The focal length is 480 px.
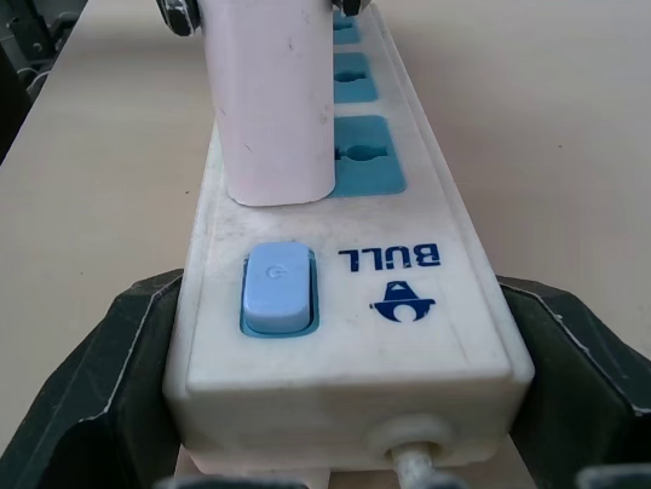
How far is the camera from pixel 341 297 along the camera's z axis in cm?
8.1

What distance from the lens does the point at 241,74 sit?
0.078 meters

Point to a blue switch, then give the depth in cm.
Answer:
(277,287), 7.7 cm

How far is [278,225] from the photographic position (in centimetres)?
9.3

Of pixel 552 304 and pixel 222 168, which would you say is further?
pixel 222 168

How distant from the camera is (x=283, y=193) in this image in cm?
9.5

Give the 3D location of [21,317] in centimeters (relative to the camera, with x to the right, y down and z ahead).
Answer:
(-8.0, 1.9, 12.0)

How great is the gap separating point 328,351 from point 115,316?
0.105ft

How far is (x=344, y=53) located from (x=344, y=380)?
112 mm

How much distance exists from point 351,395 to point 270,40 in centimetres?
5.7

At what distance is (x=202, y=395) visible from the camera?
2.69 inches

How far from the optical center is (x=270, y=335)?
0.243 ft

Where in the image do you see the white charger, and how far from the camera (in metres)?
(272, 72), 0.079 metres

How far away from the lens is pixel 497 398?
0.237 feet

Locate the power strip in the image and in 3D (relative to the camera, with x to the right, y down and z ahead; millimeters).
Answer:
(339, 305), at (2, 10, 79)

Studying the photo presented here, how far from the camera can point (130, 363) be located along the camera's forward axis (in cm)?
6.1

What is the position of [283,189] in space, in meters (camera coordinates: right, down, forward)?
(-0.008, -0.011, 0.094)

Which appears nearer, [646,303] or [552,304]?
[552,304]

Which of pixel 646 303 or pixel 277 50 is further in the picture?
pixel 646 303
